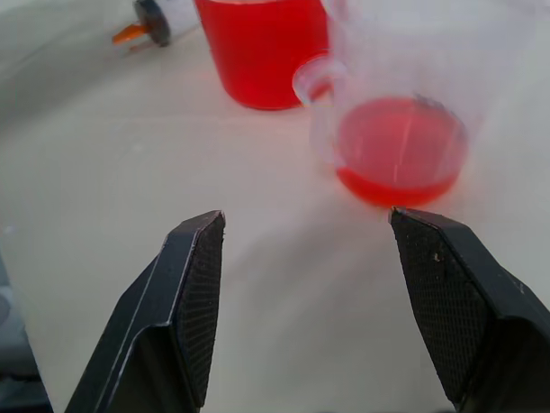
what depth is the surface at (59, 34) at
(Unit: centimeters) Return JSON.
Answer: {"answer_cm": 32.8}
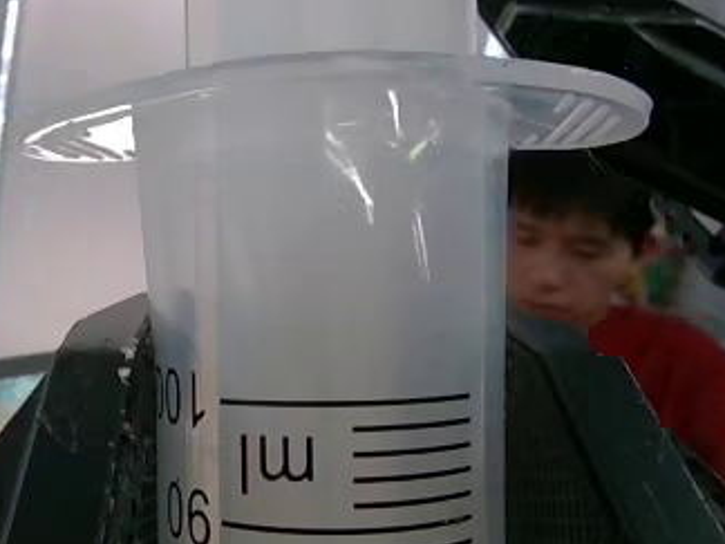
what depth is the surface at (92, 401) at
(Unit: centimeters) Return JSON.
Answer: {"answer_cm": 7.5}
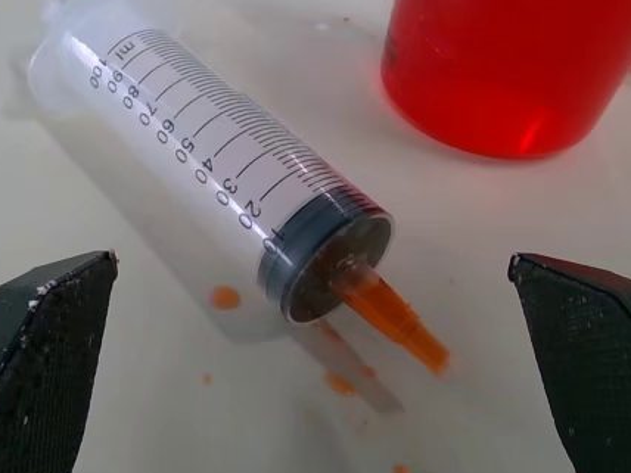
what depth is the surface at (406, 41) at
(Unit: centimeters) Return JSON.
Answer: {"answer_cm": 20.2}
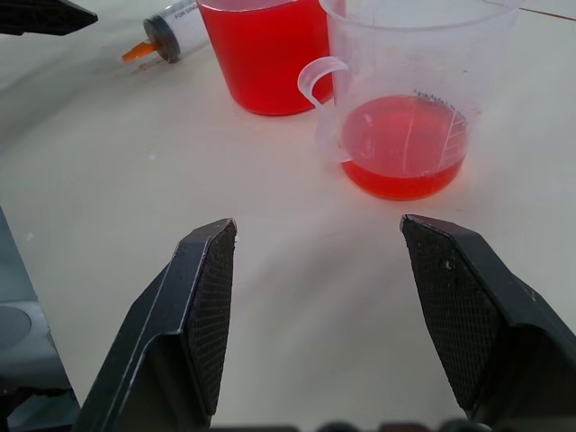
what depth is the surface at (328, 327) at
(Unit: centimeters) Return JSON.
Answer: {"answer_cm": 13.8}
